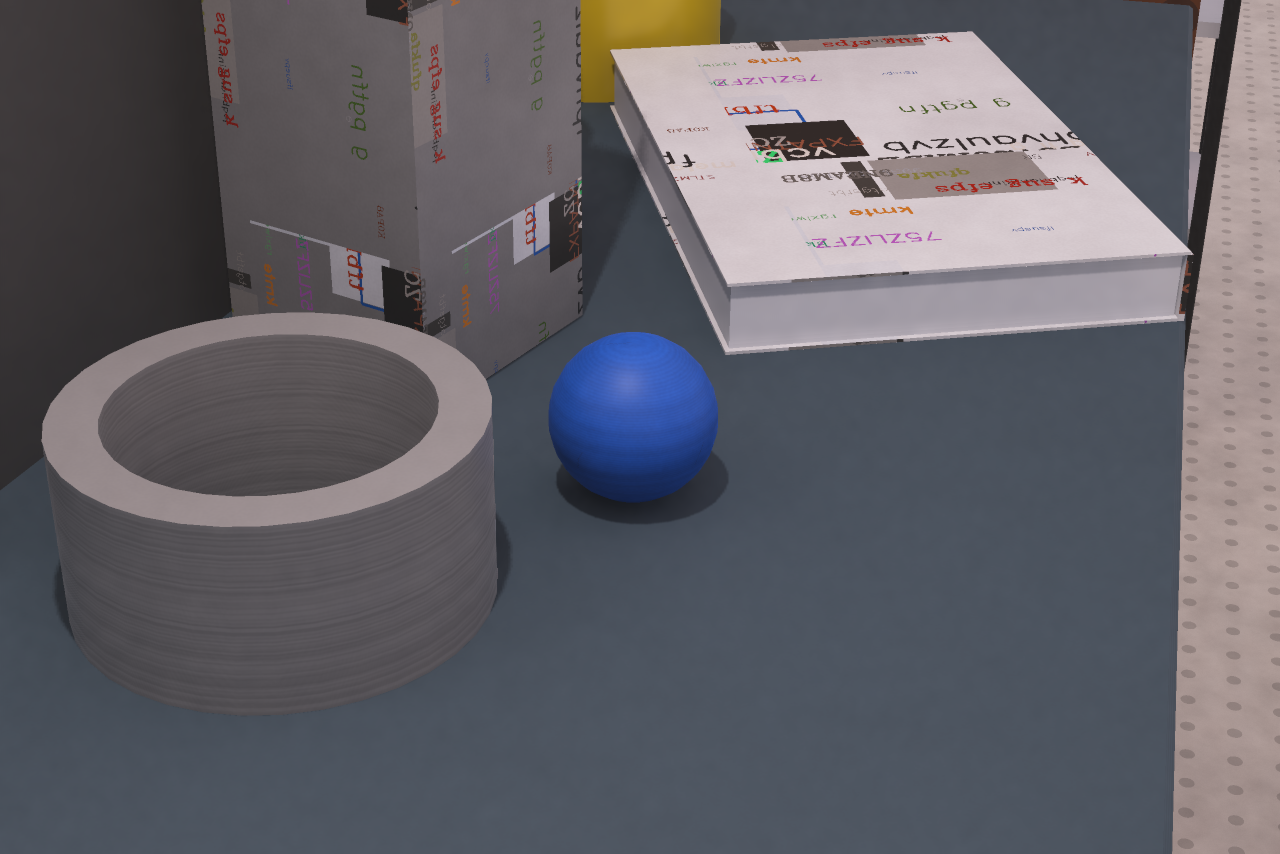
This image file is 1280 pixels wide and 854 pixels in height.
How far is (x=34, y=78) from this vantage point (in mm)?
508

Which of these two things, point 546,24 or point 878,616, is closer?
point 878,616

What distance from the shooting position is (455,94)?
530 millimetres

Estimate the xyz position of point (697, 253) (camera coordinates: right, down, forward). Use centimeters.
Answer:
(1.8, -5.3, 63.2)

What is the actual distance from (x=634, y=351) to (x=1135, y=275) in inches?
7.23

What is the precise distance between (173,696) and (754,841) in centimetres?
13.1

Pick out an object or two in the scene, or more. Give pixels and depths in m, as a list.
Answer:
- book (884, 195): 0.641 m
- ball (633, 417): 0.496 m

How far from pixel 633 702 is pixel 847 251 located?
201 mm

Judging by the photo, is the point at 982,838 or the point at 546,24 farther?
the point at 546,24

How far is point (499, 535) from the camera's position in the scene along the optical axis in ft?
1.67

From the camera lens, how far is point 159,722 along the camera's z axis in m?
0.44

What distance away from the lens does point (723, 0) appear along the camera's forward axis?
2.912ft

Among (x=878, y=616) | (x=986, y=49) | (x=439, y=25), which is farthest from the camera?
(x=986, y=49)

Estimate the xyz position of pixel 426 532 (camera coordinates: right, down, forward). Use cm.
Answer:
(-4.6, 2.3, 44.1)

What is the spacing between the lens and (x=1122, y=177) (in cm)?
71.5

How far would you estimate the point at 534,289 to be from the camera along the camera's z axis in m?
0.59

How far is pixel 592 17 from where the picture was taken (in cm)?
76.0

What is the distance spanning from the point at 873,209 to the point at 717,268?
60mm
